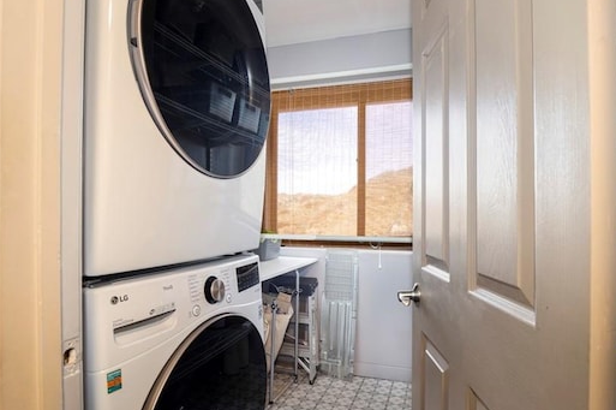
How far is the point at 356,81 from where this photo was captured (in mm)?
2667

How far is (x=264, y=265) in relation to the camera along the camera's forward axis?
2.17 metres

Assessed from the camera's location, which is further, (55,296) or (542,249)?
(55,296)

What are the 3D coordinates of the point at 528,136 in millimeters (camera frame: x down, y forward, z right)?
(-100, 478, 325)

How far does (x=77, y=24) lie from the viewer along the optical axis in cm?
57

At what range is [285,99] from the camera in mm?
2855

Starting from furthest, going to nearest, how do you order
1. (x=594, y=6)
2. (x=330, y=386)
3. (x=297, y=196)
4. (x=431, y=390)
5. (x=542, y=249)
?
(x=297, y=196)
(x=330, y=386)
(x=431, y=390)
(x=542, y=249)
(x=594, y=6)

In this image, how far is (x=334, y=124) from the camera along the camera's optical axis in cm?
273

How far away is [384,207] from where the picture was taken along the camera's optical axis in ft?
8.38

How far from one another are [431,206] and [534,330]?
494mm

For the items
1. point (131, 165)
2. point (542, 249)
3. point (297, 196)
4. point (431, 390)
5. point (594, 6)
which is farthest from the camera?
point (297, 196)

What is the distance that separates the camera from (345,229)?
267 cm

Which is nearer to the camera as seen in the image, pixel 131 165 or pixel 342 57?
pixel 131 165

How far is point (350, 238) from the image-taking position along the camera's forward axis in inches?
103

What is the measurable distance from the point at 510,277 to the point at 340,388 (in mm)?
2097

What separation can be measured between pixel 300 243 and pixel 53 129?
235 centimetres

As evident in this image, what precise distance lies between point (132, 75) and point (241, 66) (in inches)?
15.9

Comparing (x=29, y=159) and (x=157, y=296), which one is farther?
(x=157, y=296)

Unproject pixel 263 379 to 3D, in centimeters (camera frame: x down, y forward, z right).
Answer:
(59, 114, -15)

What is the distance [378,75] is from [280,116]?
864 millimetres

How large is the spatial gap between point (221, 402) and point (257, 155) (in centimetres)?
73

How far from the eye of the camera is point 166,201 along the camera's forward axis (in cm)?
76

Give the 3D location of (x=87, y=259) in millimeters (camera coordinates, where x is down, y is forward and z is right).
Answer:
(101, 645, -408)
